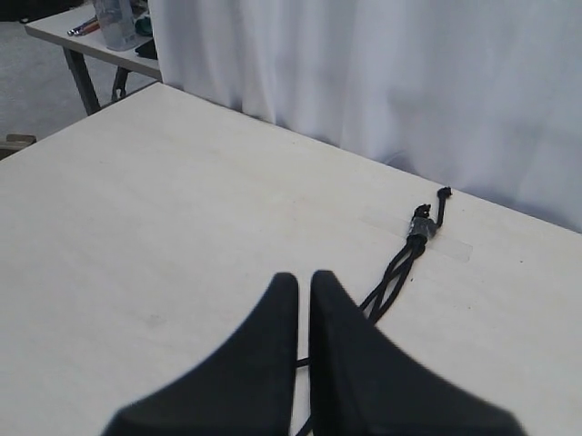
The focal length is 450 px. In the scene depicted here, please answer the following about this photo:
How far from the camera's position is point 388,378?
0.220 feet

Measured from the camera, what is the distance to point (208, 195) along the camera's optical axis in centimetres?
62.2

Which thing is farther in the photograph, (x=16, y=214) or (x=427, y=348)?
(x=16, y=214)

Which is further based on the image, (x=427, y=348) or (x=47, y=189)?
(x=47, y=189)

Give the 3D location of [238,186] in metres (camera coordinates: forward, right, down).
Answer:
(0.639, -0.073, -0.023)

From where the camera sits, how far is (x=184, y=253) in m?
0.539

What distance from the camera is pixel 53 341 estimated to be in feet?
1.473

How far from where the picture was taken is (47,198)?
615 mm

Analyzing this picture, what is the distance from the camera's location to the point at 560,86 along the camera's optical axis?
1.626 feet

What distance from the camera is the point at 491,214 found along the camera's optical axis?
1.966 ft

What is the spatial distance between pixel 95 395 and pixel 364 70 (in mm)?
498

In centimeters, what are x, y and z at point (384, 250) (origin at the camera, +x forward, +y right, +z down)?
(54.6, 11.5, 5.8)

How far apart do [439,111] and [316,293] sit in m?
0.546

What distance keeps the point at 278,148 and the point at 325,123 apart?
0.275 ft

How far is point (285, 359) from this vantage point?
74 millimetres

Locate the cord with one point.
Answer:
(400, 268)

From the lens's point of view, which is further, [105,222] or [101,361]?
[105,222]

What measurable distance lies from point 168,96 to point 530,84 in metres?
0.603
